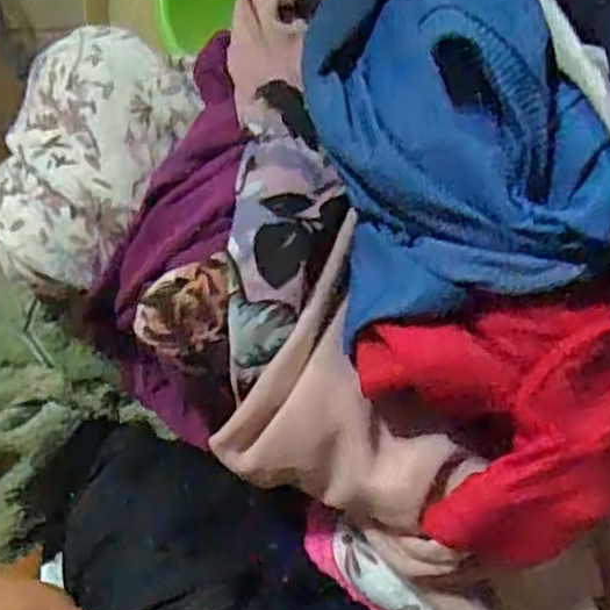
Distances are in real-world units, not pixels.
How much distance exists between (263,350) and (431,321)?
0.06 m

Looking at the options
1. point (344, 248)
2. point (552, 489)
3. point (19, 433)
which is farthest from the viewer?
point (19, 433)

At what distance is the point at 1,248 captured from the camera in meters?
0.36

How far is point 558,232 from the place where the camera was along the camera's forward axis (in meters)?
0.27

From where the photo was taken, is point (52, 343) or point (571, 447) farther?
point (52, 343)

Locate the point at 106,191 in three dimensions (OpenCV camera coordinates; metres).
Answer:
(-0.082, -0.047, 0.338)

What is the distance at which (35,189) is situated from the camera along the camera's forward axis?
0.35 m

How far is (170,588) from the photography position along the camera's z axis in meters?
0.33

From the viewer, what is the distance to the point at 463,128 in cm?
27.3

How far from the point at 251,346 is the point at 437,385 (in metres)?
0.07

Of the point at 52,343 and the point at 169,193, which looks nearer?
the point at 169,193

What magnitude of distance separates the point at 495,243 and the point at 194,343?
10.6 cm

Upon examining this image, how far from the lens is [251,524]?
35.2 cm

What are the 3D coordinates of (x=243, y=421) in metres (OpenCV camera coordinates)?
(-0.023, 0.043, 0.300)

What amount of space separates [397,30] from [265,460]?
0.16m

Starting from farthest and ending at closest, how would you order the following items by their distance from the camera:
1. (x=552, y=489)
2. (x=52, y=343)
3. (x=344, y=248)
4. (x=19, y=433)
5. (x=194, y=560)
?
(x=52, y=343)
(x=19, y=433)
(x=194, y=560)
(x=344, y=248)
(x=552, y=489)

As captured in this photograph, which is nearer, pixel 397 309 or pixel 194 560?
pixel 397 309

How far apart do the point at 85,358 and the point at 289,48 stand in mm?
181

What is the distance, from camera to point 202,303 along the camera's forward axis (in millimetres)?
282

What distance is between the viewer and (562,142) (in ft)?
0.93

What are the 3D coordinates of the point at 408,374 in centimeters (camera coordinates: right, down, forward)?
(3.5, 2.4, 28.7)

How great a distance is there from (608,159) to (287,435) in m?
0.14

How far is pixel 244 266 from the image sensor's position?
0.943 ft
